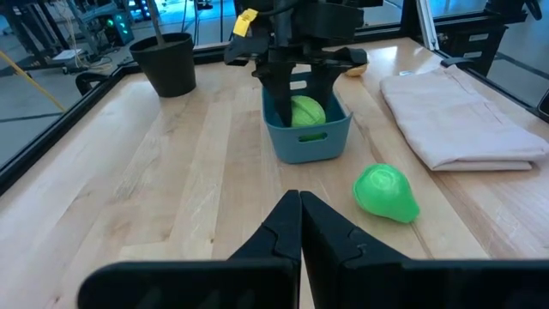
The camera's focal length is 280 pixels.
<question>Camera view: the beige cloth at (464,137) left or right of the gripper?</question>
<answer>right</answer>
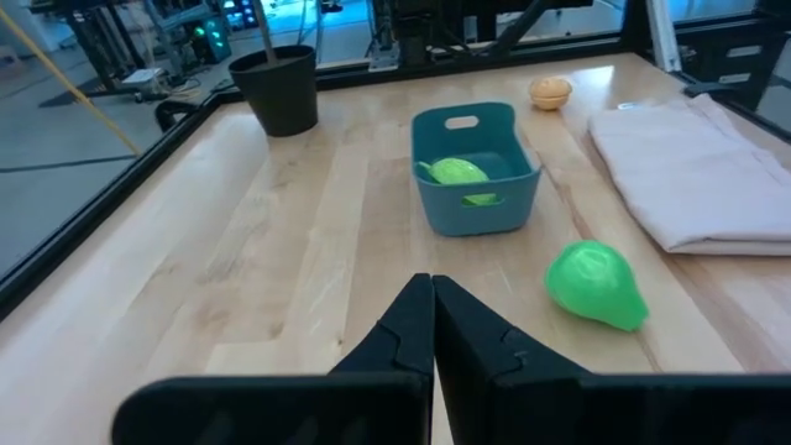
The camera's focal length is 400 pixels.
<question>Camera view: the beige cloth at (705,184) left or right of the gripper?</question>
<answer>right</answer>
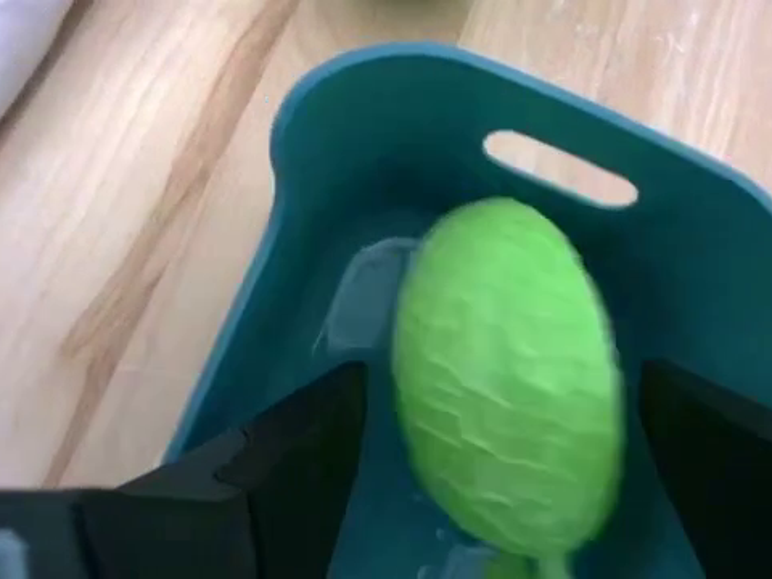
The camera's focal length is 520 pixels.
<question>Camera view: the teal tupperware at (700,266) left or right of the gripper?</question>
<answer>right</answer>
